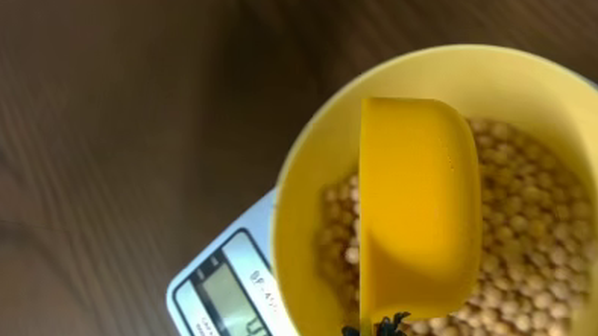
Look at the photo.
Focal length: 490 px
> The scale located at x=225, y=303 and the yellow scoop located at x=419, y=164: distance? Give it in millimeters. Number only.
158
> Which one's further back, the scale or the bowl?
scale
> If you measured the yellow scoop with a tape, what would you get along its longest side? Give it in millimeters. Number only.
55
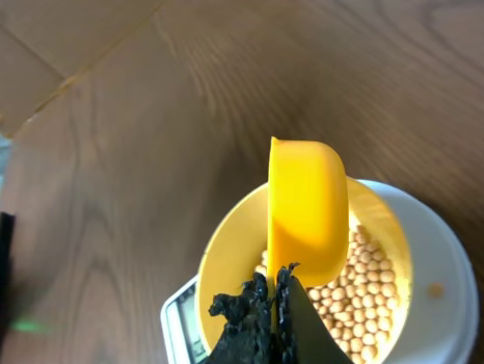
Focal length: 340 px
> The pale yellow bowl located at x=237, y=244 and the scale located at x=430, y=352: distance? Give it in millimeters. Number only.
120
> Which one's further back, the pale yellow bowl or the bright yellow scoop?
pale yellow bowl
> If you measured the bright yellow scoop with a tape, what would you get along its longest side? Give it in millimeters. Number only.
60
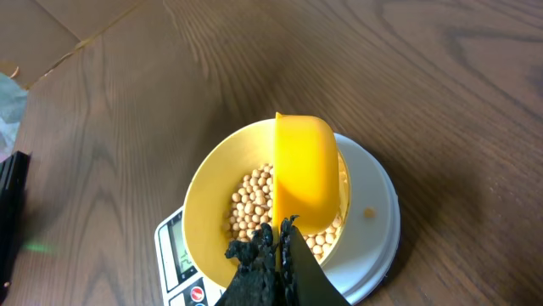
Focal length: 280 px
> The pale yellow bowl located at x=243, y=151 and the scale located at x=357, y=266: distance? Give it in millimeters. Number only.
117
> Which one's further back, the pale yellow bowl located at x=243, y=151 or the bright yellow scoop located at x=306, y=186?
pale yellow bowl
